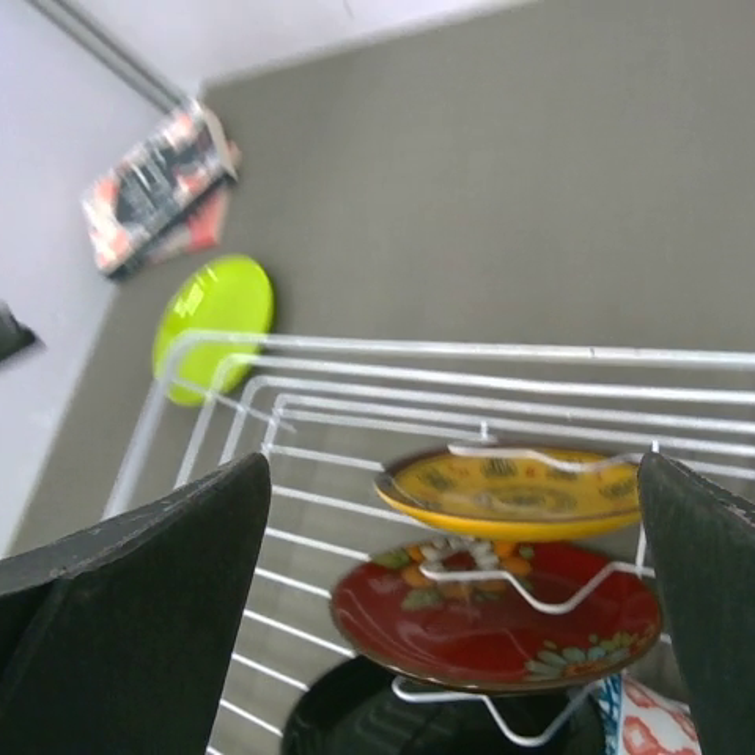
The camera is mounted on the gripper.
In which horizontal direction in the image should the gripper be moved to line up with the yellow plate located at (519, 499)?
right
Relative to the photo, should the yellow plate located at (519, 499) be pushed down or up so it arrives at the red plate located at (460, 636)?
down
